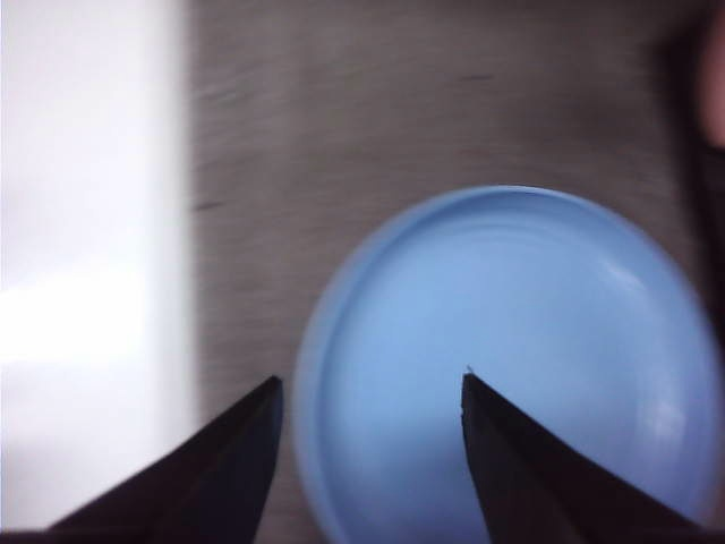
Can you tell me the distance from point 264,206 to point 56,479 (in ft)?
0.47

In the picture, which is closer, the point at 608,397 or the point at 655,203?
the point at 608,397

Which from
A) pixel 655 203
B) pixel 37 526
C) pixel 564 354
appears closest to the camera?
pixel 37 526

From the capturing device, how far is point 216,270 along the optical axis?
0.23 meters

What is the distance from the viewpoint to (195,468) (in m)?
0.08

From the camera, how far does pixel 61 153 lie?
228 millimetres

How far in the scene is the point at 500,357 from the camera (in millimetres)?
249

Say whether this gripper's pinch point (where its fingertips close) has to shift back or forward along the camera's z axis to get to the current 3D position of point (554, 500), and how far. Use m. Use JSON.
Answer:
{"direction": "back", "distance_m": 0.051}

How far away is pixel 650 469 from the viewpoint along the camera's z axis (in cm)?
24.6

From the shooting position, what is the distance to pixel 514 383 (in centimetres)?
24.9

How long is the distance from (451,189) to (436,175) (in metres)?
0.01

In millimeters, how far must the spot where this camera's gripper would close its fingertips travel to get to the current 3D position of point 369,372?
112

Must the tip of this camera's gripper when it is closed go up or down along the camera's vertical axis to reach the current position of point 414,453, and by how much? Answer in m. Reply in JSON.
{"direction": "down", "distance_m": 0.054}

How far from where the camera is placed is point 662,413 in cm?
25.1

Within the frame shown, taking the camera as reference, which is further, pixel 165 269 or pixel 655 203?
pixel 655 203

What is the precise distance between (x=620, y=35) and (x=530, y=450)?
297 millimetres

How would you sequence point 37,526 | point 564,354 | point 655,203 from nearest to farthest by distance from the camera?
point 37,526, point 564,354, point 655,203

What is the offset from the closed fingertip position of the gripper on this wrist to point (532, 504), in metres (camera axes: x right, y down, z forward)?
(0.024, 0.007, -0.043)

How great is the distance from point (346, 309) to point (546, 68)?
0.584 ft

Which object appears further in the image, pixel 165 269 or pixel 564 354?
pixel 564 354

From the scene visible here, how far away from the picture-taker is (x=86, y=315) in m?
0.22

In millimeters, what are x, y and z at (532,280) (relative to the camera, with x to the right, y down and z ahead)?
(81, 5, 258)

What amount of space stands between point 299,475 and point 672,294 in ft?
0.65

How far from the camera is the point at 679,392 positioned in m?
0.25

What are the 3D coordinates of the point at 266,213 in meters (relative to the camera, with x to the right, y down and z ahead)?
(-0.050, -0.027, 0.243)

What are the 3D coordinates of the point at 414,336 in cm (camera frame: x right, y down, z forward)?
(2.0, 3.1, 24.2)

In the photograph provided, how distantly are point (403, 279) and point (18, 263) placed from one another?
0.551ft
